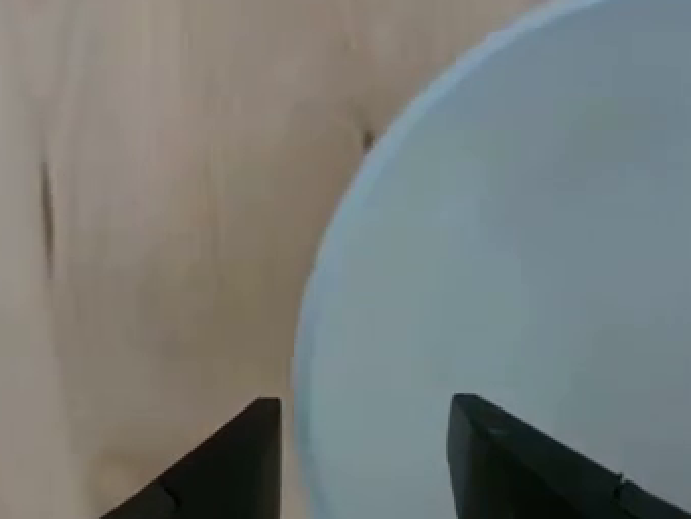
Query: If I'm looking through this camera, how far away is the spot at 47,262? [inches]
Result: 6.6 in.
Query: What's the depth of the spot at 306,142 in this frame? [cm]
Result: 17.9 cm.
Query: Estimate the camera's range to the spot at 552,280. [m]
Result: 0.167 m.
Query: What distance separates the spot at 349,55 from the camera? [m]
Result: 0.180 m.
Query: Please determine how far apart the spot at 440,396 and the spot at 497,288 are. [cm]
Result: 3.0 cm.
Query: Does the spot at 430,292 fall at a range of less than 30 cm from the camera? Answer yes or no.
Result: Yes.
